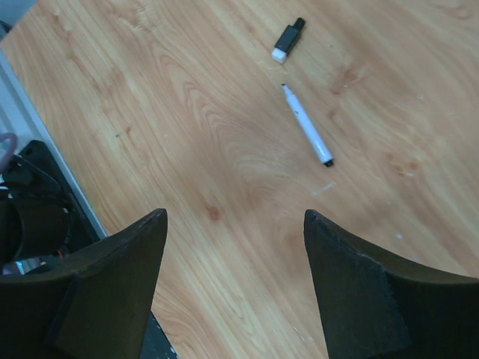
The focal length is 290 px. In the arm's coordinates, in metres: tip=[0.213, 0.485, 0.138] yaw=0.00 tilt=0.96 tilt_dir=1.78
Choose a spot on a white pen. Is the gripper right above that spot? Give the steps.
White pen: pixel (326, 158)
Spot straight below the gripper: (268, 207)
Error right in the image ≈ 0.052 m
Error up in the image ≈ 0.042 m
Image right, in the arm's axes = (cos(yaw), sin(yaw)) = (cos(0.00), sin(0.00)) = (1.000, 0.000)
Image up, in the arm's axes = (-sin(yaw), cos(yaw)) = (0.000, 1.000)
Move = error right × image right + error up × image up = 0.052 × (1.000, 0.000) + 0.042 × (0.000, 1.000) = (0.052, 0.042) m
New position = tip + move = (0.213, 0.485) + (0.052, 0.042) = (0.265, 0.527) m
Distance to move = √(0.052² + 0.042²) = 0.067 m
Lined up (within 0.02 m)? 0.067 ≥ 0.02, so no
